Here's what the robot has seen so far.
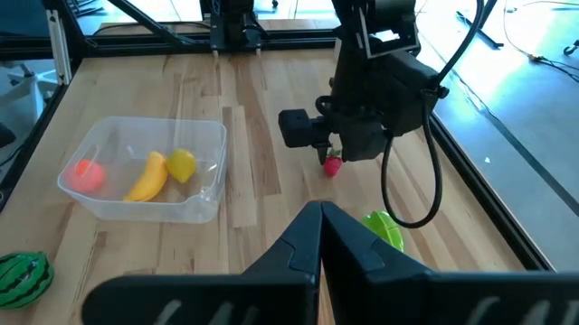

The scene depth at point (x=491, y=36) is 112.3 inches.
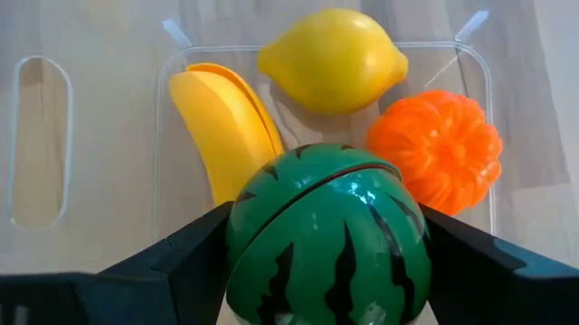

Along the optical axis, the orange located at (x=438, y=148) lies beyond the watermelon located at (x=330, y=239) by 2.0 inches.
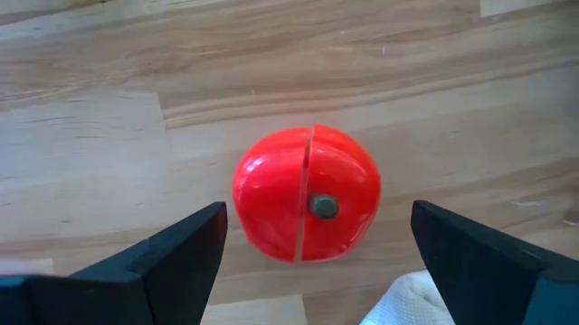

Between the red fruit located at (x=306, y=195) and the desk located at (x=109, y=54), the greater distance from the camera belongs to the desk.
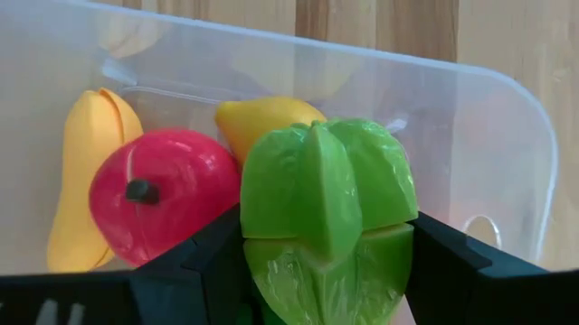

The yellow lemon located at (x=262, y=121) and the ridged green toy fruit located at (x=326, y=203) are 2.1 inches apart.
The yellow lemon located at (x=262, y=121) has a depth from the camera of 4.5 inches.
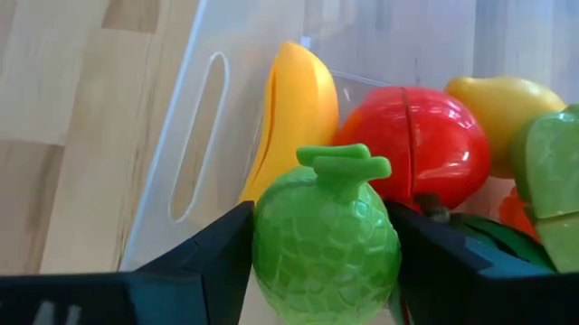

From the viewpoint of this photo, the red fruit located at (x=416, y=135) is 4.1 inches away.
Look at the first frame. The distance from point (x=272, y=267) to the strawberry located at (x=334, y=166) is 16.9 inches.
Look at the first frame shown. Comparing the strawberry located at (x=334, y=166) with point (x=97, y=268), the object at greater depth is the strawberry located at (x=334, y=166).
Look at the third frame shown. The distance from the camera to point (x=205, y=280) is 3.4 inches.
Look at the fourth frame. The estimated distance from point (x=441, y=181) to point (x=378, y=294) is 3.9 inches.
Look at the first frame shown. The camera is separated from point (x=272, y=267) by 2.4 inches.
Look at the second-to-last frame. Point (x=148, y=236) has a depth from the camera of 4.2 inches.
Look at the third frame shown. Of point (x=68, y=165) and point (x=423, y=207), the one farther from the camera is point (x=68, y=165).
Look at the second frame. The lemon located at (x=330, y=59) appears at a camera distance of 4.5 inches.
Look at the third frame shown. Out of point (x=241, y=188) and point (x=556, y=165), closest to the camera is point (x=241, y=188).
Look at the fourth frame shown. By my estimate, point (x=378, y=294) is 3.2 inches from the camera.
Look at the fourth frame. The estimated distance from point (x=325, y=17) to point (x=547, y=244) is 6.7 inches.
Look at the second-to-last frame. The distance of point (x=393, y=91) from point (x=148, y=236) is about 5.3 inches.
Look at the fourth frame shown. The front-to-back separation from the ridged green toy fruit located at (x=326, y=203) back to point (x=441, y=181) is 3.3 inches.
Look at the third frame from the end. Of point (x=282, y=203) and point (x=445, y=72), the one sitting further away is point (x=445, y=72).
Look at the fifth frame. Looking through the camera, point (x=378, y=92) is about 4.8 inches away.
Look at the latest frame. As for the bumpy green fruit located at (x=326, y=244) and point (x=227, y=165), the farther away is point (x=227, y=165).
